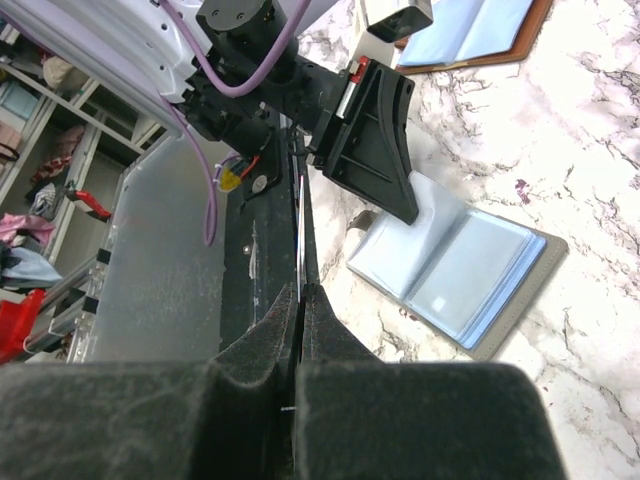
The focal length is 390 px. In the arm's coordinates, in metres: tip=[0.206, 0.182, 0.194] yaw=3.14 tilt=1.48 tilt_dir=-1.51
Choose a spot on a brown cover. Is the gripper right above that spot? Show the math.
Brown cover: pixel (530, 29)
Where the gripper would land: (474, 386)
Error right in the picture ≈ 0.129 m
Error up in the picture ≈ 0.298 m
Picture right, in the arm's axes = (cos(yaw), sin(yaw)) = (cos(3.14), sin(3.14)) = (-1.000, 0.002)
Picture up, in the arm's axes = (-sin(yaw), cos(yaw)) = (-0.002, -1.000)
Move = error right * picture right + error up * picture up = 0.129 * (-1.000, 0.002) + 0.298 * (-0.002, -1.000) = (-0.130, -0.298) m
New position = tip + move = (0.206, 0.182) + (-0.130, -0.298) = (0.076, -0.116) m
Distance to move = sqrt((-0.130)^2 + (-0.298)^2) = 0.325 m
Lined up (within 0.02 m)? 0.325 >= 0.02, so no
